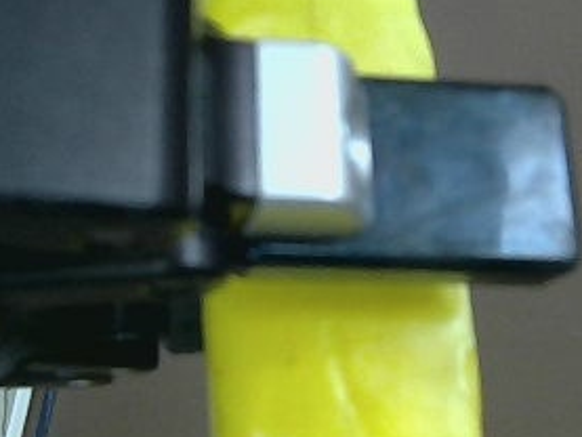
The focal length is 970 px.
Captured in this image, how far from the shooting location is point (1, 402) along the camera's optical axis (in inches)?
21.34

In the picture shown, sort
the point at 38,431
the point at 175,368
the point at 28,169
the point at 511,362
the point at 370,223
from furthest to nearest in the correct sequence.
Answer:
1. the point at 38,431
2. the point at 175,368
3. the point at 511,362
4. the point at 370,223
5. the point at 28,169

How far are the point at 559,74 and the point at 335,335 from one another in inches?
11.56

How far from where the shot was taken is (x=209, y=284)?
9.6 centimetres

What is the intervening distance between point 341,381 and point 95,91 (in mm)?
48

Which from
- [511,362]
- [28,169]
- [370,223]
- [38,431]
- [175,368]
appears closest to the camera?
[28,169]

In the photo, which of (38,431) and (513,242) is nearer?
(513,242)

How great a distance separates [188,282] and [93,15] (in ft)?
0.095

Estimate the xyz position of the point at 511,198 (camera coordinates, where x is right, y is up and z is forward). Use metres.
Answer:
(0.023, 0.002, 0.101)

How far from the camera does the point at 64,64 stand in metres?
0.074

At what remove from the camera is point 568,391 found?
1.131 feet

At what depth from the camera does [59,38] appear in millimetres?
75

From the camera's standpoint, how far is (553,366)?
1.149 ft

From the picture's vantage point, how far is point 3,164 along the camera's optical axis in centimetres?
7.1

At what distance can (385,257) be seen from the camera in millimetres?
97

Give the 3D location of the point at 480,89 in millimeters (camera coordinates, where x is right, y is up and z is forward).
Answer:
(20, 14, 104)

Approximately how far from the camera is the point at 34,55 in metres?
0.073

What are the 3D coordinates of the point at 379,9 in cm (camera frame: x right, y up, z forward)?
(1.1, 2.5, 11.8)

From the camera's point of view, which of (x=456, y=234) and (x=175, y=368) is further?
(x=175, y=368)

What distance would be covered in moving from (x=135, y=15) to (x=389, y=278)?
0.041m
